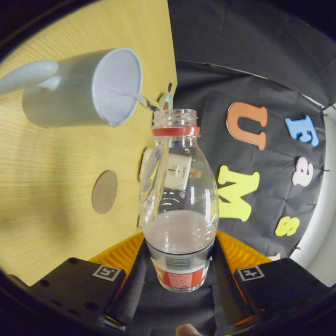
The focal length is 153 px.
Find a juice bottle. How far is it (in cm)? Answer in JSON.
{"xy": [179, 205], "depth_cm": 9.2}
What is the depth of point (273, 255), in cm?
91.6
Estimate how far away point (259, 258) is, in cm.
7.8
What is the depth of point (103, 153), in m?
0.26
